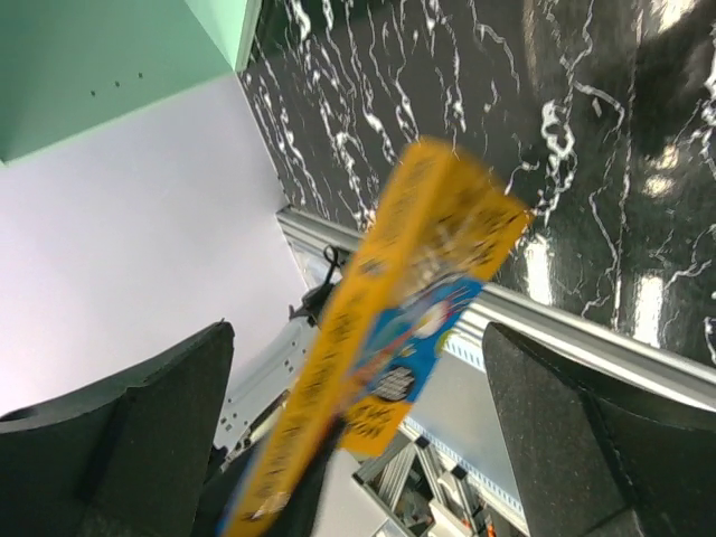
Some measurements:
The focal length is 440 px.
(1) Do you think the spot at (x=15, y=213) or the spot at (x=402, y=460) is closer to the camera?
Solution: spot at (x=15, y=213)
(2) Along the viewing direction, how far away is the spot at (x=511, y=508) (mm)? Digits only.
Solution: 805
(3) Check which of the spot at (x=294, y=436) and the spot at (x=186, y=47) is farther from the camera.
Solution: spot at (x=186, y=47)
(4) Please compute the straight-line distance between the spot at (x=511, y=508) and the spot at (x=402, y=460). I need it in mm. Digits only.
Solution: 1992
